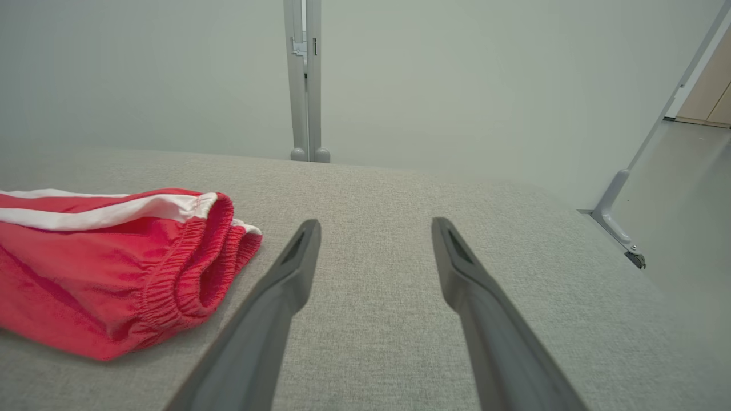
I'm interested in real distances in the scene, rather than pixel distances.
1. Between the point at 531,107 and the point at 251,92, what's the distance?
I get 26.9 inches.
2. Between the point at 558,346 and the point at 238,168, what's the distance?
I get 15.4 inches.
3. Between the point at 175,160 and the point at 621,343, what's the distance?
I get 20.7 inches.
